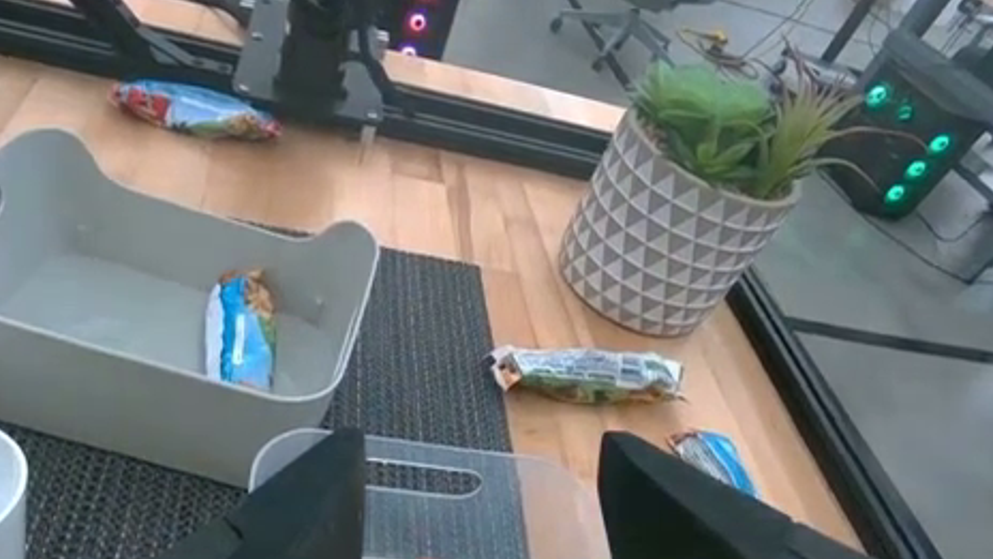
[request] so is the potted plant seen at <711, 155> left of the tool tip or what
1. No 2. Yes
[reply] 1
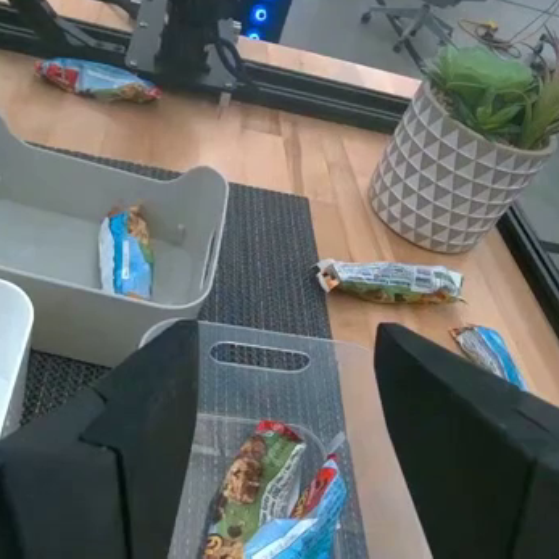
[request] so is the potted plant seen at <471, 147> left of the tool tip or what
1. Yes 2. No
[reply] 2
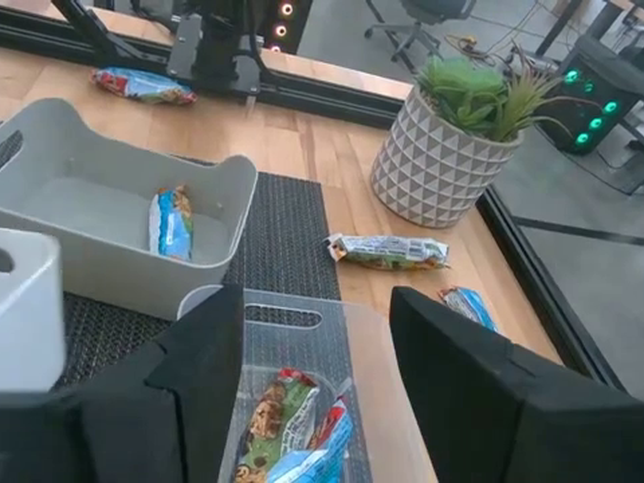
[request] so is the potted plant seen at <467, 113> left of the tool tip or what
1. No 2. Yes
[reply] 1
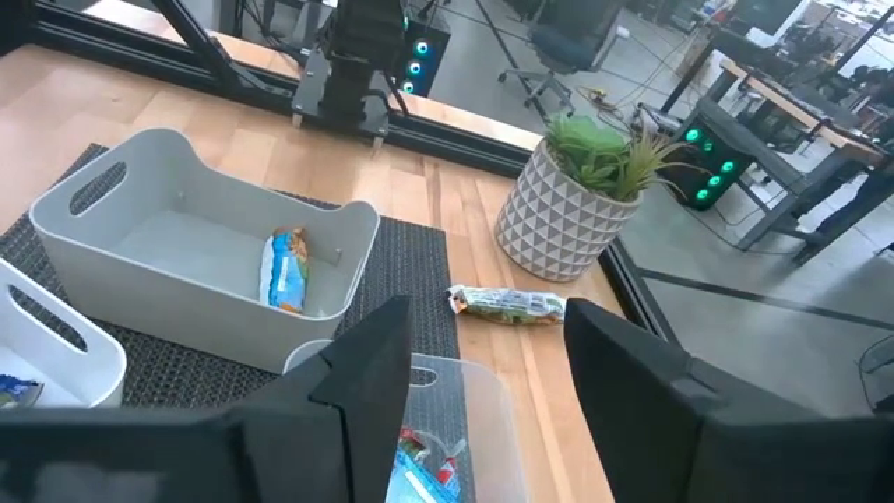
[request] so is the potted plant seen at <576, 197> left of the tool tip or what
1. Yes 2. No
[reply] 2
